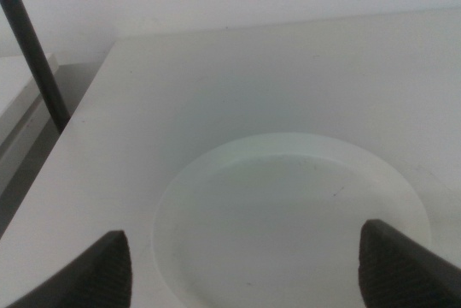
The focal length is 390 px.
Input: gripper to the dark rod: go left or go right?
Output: left
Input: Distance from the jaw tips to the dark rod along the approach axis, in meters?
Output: 0.313 metres
